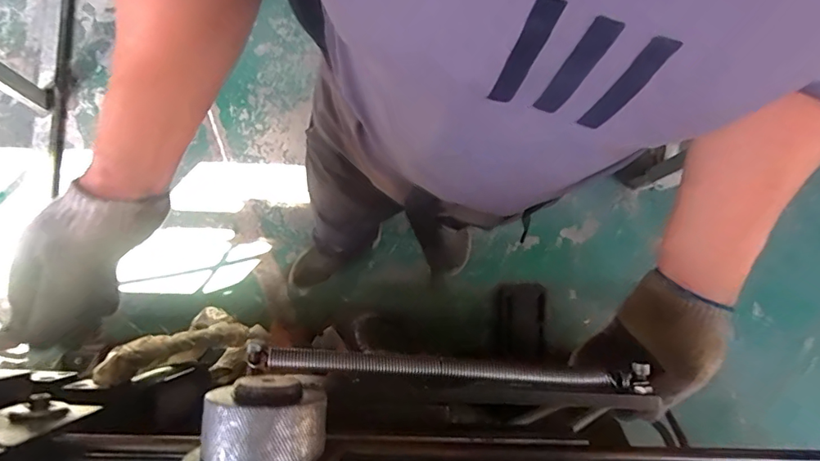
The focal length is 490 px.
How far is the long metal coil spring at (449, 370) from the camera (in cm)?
35.9
